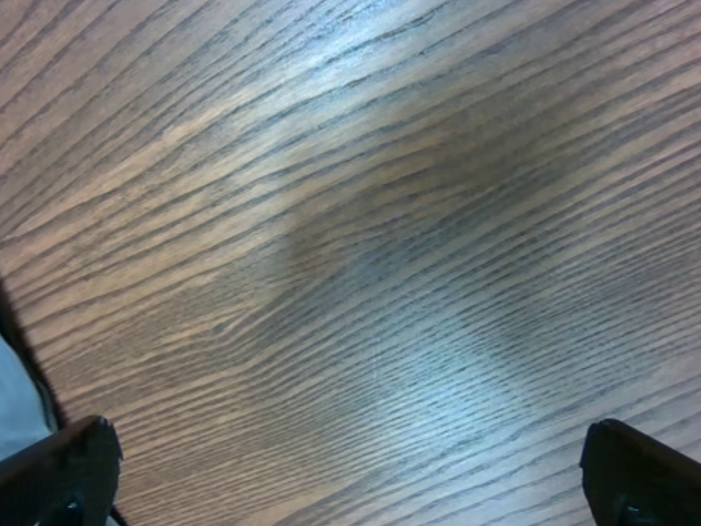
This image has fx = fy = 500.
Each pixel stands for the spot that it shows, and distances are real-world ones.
distance the point at <306, 362> to the point at <500, 54>:
134 millimetres
which farther the point at <500, 54> vs the point at <306, 362>:
the point at <306, 362>
the point at <460, 358> depth from viewpoint:
195 millimetres
camera proximity the point at <333, 391> vs the point at <111, 431>:
the point at <111, 431>
